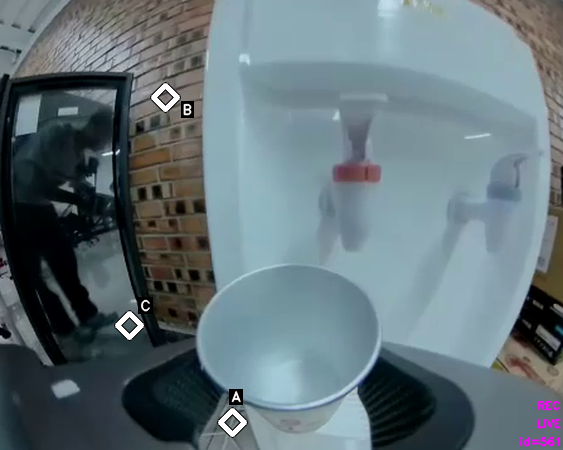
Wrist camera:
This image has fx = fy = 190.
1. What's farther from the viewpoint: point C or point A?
point C
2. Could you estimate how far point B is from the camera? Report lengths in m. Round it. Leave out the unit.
0.53
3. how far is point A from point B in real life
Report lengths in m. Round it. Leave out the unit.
1.02
